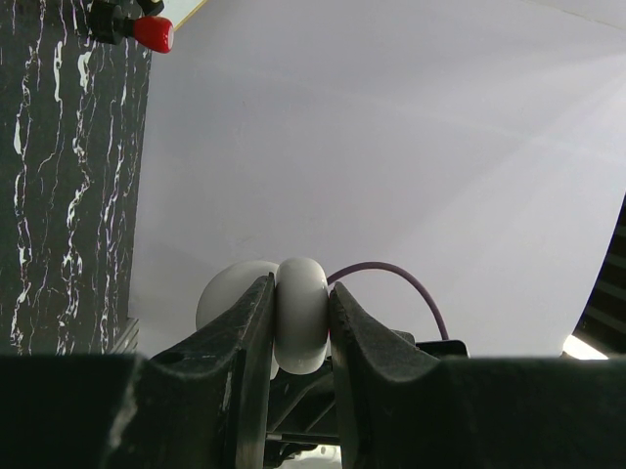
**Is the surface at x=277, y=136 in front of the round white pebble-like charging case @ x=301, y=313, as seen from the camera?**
Nope.

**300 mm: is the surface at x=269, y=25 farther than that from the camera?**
Yep.

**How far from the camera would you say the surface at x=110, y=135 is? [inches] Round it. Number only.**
19

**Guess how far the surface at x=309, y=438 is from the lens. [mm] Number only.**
221

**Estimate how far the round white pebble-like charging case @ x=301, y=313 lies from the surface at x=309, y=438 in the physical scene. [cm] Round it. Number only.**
13

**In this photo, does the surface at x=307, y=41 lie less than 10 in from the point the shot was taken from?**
Nope.

